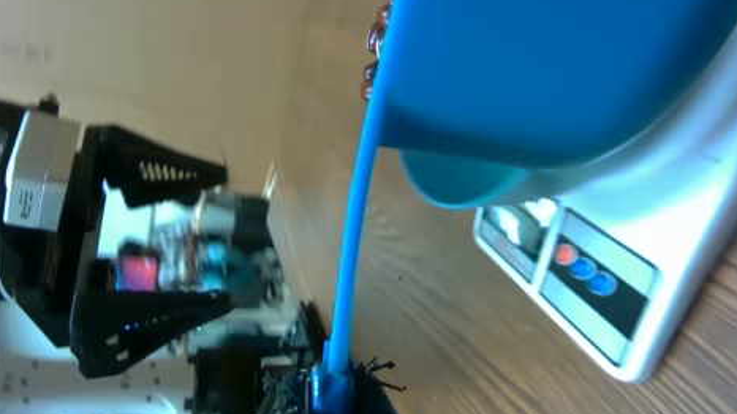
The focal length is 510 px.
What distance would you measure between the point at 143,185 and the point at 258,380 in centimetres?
30.6

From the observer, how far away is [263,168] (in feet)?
3.50

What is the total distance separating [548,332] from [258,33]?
31.70 inches

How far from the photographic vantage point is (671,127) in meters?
0.21

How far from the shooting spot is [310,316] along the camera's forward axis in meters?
0.72

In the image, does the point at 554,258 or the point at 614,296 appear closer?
the point at 614,296

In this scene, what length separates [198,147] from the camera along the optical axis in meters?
0.98

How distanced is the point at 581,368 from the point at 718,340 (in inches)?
3.11

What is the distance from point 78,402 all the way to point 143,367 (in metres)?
0.07

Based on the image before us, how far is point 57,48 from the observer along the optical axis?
0.81 m

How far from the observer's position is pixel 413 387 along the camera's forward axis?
0.45 m

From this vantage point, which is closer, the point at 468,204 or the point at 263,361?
the point at 468,204

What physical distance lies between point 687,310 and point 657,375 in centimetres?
3.5

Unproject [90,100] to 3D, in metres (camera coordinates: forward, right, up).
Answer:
(0.874, -0.488, 0.187)

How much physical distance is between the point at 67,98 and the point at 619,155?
2.953 ft

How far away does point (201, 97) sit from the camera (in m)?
0.94

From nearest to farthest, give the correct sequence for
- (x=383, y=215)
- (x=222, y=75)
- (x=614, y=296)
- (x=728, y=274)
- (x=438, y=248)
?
(x=728, y=274)
(x=614, y=296)
(x=438, y=248)
(x=383, y=215)
(x=222, y=75)

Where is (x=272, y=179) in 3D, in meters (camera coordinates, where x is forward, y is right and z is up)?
(1.089, -0.206, 0.059)

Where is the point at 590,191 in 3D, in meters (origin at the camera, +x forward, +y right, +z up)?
(0.268, 0.113, 0.008)

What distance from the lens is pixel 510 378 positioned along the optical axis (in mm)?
339

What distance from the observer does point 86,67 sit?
2.762 feet

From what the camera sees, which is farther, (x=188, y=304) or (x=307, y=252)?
(x=307, y=252)

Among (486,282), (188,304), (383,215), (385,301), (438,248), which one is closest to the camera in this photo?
(188,304)
